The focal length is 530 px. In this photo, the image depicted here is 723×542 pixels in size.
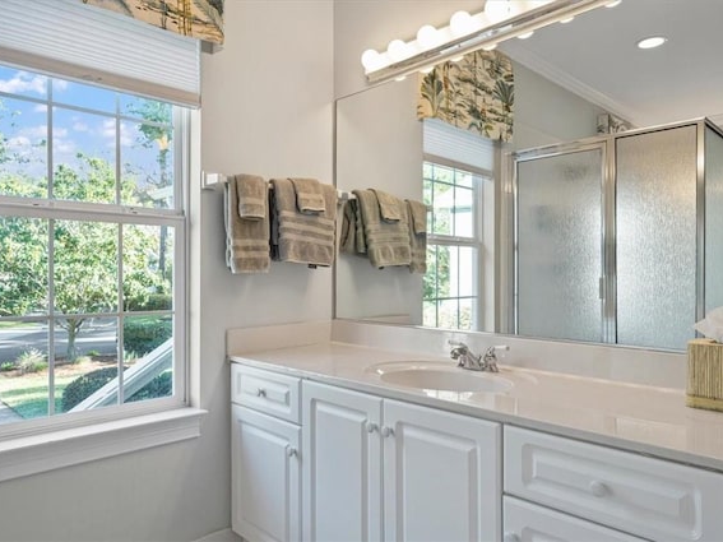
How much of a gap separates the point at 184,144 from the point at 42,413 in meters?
1.05

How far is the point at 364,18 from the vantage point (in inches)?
90.9

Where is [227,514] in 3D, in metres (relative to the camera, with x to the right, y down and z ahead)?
(-0.52, 0.95, 2.06)

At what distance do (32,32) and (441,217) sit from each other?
148 cm

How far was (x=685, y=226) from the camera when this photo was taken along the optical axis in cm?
141

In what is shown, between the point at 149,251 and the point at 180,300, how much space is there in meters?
0.21

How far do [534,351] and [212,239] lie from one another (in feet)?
4.08

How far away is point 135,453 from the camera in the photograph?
1844 mm

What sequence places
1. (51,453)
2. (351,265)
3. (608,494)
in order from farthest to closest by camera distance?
(351,265), (51,453), (608,494)

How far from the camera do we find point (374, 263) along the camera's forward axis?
2.26 meters

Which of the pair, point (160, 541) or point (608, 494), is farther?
point (160, 541)

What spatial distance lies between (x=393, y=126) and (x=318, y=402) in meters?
1.19

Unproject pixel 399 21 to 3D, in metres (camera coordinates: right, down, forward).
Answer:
(0.16, -1.04, 2.18)

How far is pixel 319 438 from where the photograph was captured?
167 cm

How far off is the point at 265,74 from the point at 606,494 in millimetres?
1923

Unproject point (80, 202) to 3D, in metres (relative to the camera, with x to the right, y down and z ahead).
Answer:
(-0.95, -0.23, 1.79)

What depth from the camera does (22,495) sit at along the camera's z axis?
1.62m

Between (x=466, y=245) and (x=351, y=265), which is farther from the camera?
(x=351, y=265)

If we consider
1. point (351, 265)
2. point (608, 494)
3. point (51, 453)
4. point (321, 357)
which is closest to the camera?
point (608, 494)

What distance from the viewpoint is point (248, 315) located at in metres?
2.13

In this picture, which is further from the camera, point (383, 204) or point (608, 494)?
point (383, 204)

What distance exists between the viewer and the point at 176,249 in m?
2.01

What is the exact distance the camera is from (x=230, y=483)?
2.07 m
